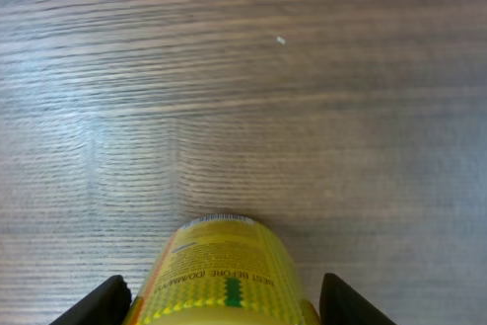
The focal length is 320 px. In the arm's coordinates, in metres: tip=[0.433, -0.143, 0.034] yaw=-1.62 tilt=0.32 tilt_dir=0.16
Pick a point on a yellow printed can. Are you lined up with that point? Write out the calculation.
Yellow printed can: pixel (225, 272)
Where the gripper would land: (230, 242)
Offset right in the picture ≈ 0.001 m
Offset up in the picture ≈ 0.013 m (as if seen from straight overhead; perspective puts the point's pixel below the landing spot)
Picture right, in the arm's axes = (cos(yaw), sin(yaw)) = (cos(-1.62), sin(-1.62)) = (-0.049, -0.999)
Picture up, in the arm's axes = (-sin(yaw), cos(yaw)) = (0.999, -0.049)
Move = offset right × picture right + offset up × picture up = 0.001 × (-0.049, -0.999) + 0.013 × (0.999, -0.049) = (0.013, -0.002) m
New position = tip + move = (0.433, -0.143) + (0.013, -0.002) = (0.446, -0.145) m
Distance to move = √(0.013² + (-0.002)²) = 0.013 m
Lined up (within 0.02 m)? 0.013 < 0.02, so yes
